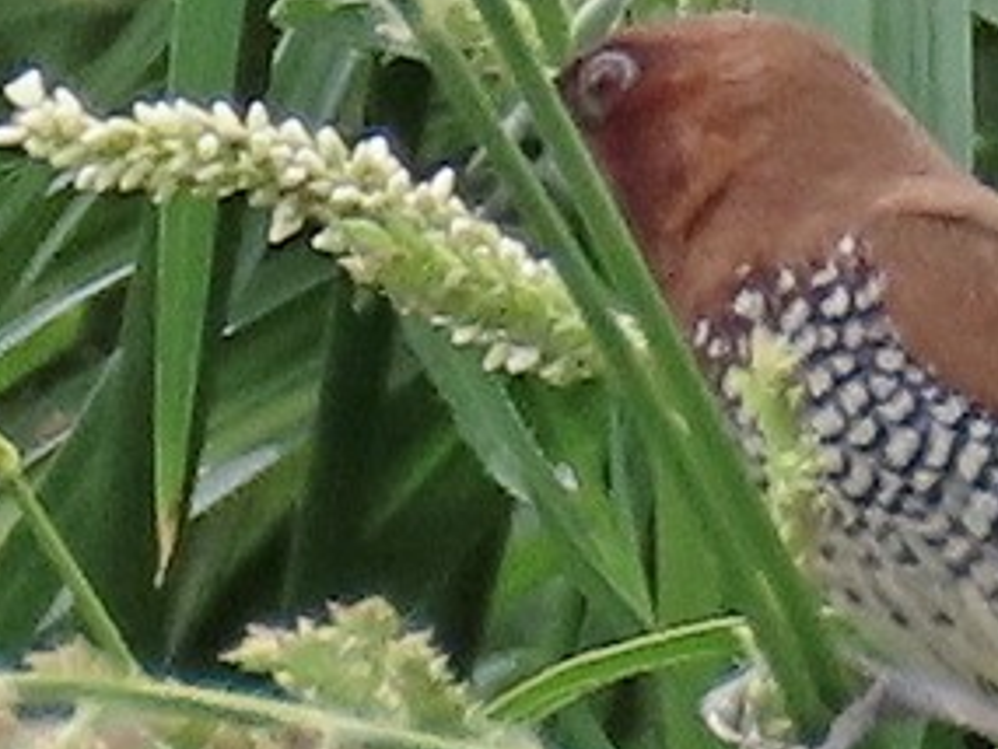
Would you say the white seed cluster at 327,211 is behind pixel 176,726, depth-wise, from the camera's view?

yes

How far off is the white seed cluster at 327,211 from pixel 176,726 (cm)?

approximately 15.1 cm

